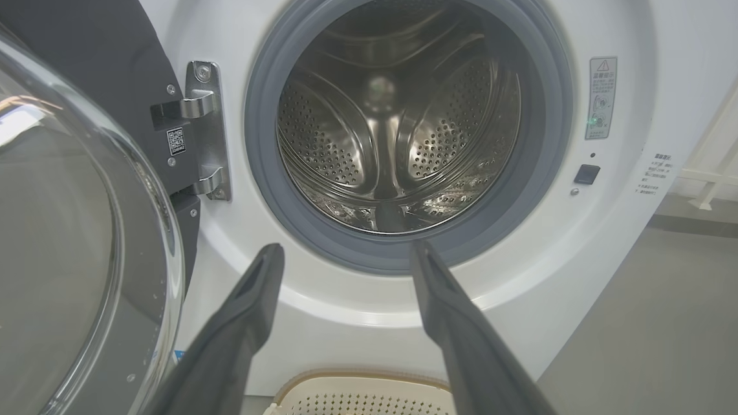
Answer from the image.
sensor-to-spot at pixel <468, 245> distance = 15.5 inches
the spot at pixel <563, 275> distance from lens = 15.9 inches
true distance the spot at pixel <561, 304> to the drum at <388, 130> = 15.8 inches
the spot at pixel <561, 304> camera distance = 17.0 inches
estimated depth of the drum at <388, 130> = 24.8 inches
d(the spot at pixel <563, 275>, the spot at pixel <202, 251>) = 16.8 inches
